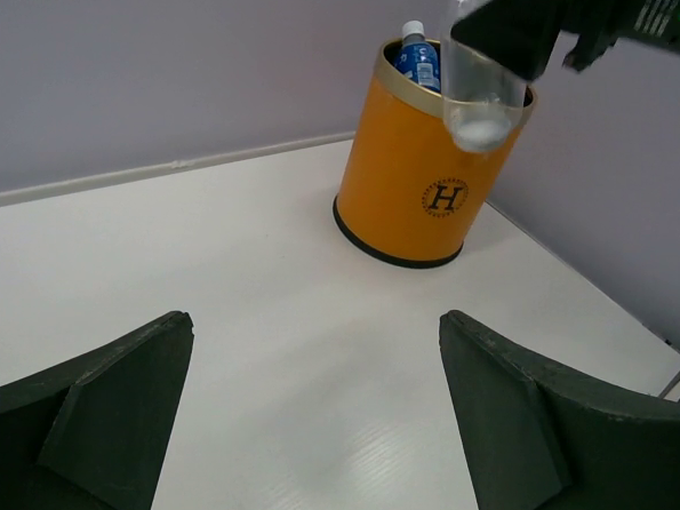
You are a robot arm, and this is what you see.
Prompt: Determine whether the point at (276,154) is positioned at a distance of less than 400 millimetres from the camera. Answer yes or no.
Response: no

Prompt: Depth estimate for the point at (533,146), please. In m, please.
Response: ~0.843 metres

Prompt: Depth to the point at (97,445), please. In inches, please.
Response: ~3.5 inches

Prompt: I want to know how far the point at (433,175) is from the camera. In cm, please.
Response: ~58.7 centimetres

